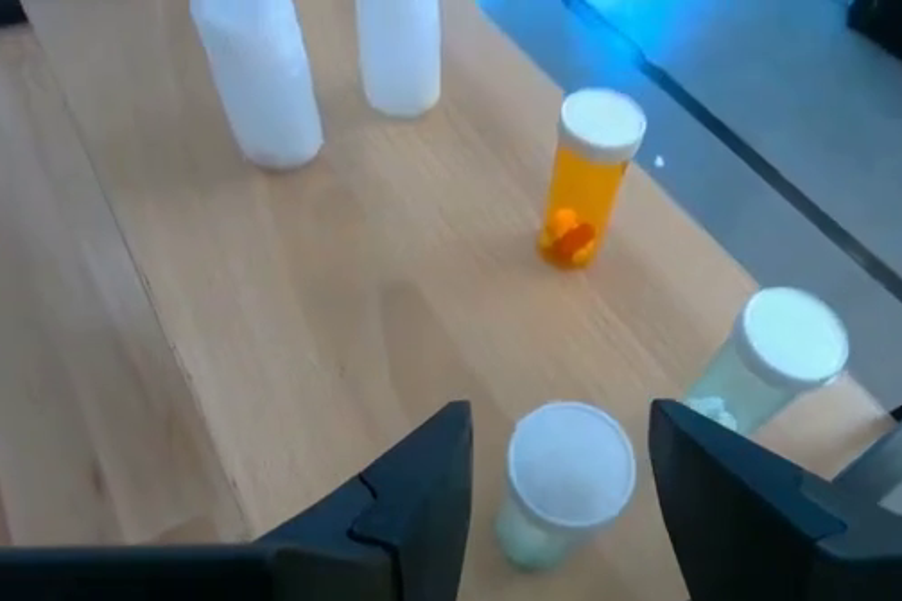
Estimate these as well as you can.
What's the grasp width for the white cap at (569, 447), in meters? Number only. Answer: 0.026
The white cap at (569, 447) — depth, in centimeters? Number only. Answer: 11.8
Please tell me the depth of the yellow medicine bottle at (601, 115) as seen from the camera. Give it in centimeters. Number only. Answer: 17.5
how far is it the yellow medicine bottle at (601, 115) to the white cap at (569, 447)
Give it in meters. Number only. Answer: 0.106
